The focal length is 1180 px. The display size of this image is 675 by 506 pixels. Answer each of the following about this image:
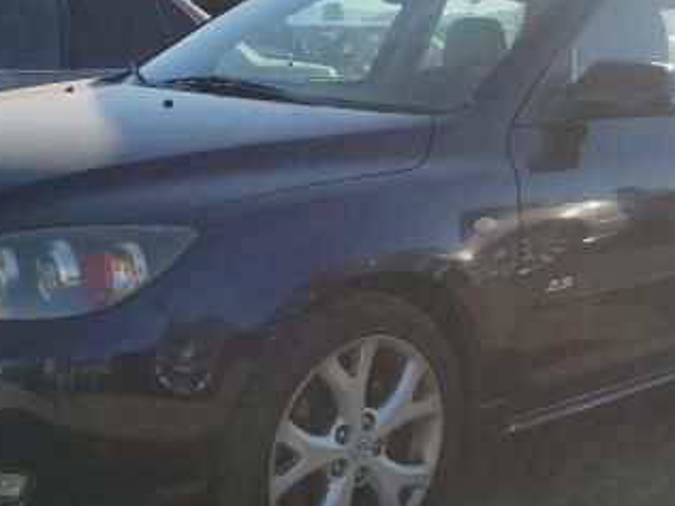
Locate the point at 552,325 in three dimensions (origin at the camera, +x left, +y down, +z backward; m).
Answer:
(-0.58, 0.20, -3.17)

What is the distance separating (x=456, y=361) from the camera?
3013 mm

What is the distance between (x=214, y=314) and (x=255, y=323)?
10 centimetres

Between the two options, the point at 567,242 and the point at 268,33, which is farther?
the point at 268,33

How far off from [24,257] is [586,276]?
1.55 m

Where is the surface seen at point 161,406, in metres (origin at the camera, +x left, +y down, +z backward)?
(0.36, 0.32, -2.43)

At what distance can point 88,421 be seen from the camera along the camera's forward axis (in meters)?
2.37

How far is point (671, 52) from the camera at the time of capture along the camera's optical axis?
373cm

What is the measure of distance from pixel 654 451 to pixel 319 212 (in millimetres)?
1818

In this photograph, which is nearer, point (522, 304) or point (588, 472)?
point (522, 304)

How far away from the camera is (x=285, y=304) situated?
2559 millimetres

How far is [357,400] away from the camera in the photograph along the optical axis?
9.13 feet

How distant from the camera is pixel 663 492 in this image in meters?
3.59

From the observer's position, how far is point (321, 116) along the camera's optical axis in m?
3.03

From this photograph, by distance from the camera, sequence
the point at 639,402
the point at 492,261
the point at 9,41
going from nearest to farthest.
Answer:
the point at 492,261 → the point at 639,402 → the point at 9,41

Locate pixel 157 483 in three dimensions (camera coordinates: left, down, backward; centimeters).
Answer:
(38, 49, -248)

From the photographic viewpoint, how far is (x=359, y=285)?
2.75 metres

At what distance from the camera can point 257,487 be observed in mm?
2588

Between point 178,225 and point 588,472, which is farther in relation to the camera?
point 588,472

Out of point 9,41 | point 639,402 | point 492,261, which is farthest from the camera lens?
point 9,41

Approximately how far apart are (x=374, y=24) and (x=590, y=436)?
5.13 feet

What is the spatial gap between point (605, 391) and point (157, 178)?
1.58m

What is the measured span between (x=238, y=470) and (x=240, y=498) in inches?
2.7
